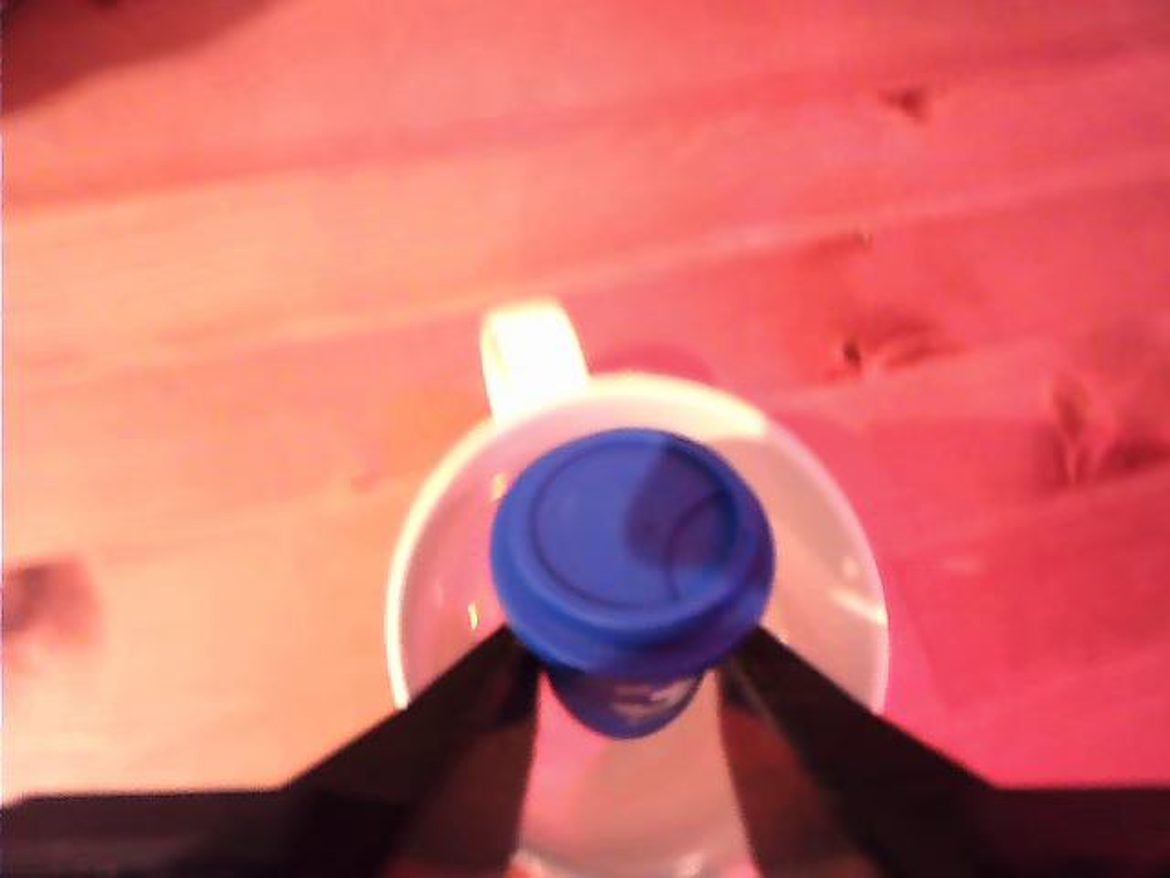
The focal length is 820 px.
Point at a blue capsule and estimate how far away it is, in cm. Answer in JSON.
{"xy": [631, 549], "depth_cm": 9.6}
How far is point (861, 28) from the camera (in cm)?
28.3
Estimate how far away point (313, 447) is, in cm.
21.4
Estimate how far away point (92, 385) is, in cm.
21.0
